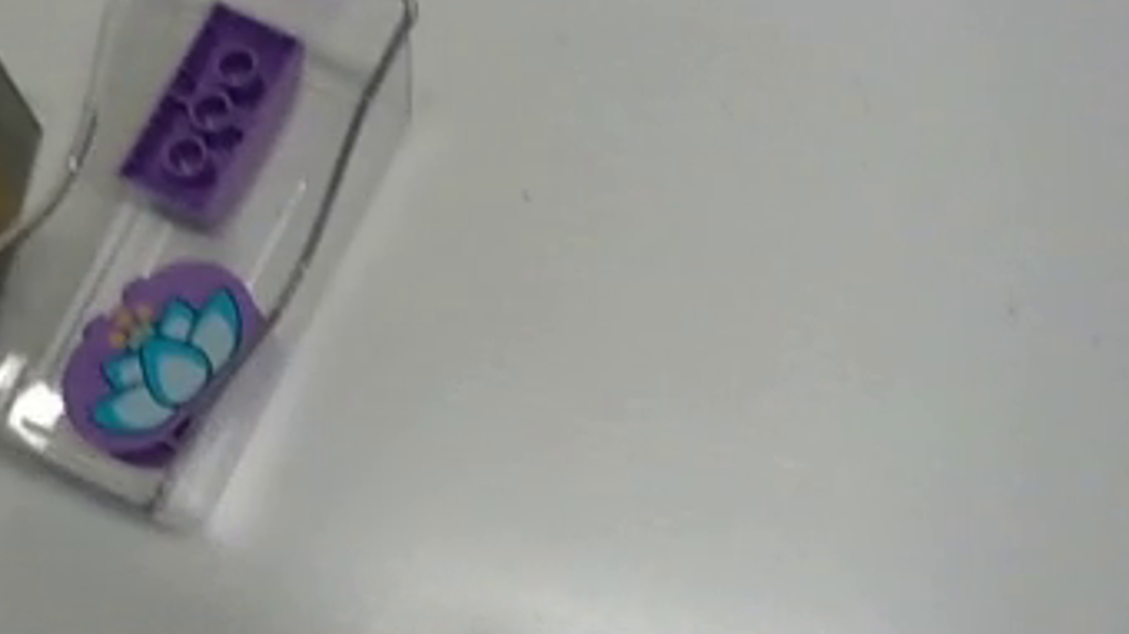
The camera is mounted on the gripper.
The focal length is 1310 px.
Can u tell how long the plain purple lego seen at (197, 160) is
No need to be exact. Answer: 6 centimeters.
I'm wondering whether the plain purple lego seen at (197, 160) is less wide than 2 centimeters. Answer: no
